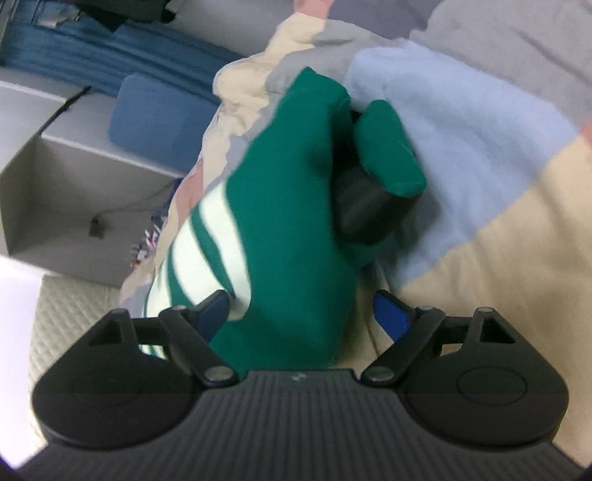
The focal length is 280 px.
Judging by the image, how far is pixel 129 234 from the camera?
1437mm

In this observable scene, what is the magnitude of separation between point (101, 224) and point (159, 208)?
395mm

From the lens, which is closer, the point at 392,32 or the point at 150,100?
the point at 392,32

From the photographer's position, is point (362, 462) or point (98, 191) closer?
point (362, 462)

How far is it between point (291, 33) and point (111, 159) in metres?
1.319

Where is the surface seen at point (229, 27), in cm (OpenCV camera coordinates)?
(-55.9, -163.9, 169.8)

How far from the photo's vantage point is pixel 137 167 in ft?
4.287

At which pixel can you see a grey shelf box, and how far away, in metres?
[74, 178], 1.114 metres

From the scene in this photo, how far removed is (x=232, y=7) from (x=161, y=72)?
0.765m

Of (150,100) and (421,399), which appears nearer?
(421,399)

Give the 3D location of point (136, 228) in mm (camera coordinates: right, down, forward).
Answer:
(-985, -16, 1451)

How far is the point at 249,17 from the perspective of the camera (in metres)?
1.680

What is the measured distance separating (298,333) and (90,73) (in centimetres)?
243.5

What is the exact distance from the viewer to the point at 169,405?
1.70 inches

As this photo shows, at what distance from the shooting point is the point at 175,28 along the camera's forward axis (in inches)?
61.01

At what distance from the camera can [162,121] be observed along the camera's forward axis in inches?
47.90

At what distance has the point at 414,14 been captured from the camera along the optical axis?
0.565 ft

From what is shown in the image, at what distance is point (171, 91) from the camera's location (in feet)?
3.707
